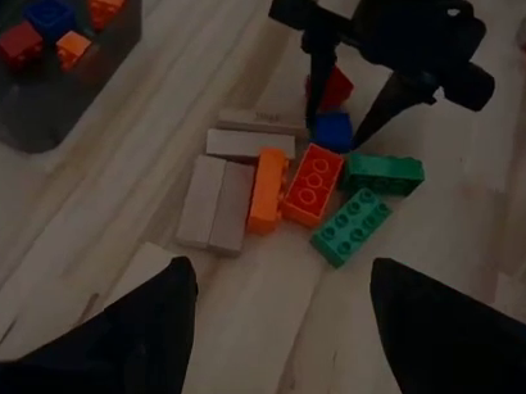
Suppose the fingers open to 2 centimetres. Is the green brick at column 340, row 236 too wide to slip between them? Yes.
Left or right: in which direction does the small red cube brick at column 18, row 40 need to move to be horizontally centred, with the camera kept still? Right.
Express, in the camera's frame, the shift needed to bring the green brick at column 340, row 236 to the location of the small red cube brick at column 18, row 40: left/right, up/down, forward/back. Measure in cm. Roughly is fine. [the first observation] Left: 27 centimetres, up: 16 centimetres and forward: 2 centimetres.
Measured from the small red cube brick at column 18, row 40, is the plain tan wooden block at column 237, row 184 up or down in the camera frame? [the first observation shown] Down.
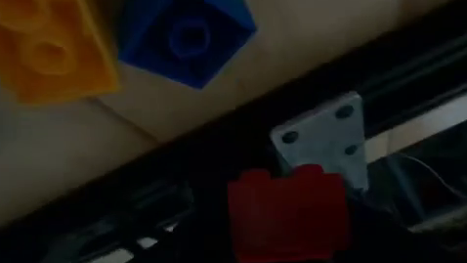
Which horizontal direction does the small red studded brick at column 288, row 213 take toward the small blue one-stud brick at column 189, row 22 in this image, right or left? Left.
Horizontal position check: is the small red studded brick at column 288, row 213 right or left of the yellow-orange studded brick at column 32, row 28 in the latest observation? Right.
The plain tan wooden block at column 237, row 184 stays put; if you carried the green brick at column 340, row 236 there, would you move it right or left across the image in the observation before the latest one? Left.
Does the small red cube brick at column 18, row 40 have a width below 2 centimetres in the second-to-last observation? No.
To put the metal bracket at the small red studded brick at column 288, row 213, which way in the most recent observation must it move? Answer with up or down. Down.
